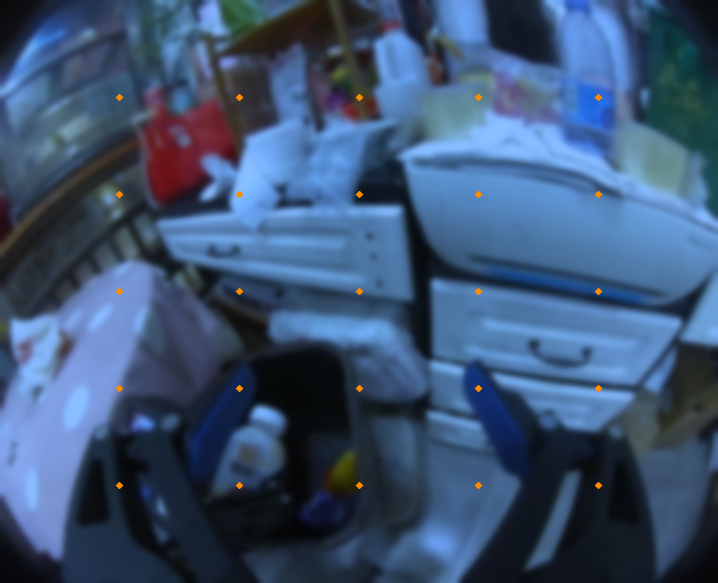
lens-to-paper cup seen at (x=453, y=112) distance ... 0.251 meters
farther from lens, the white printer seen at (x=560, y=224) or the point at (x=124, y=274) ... the point at (x=124, y=274)
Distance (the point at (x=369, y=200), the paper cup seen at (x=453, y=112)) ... 0.150 meters
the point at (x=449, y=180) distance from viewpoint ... 0.233 meters
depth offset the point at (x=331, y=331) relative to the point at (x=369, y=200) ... 0.185 meters
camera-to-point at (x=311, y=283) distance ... 0.466 meters
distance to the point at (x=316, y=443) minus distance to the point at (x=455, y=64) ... 0.168 meters
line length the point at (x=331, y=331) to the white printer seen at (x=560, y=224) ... 0.414 meters
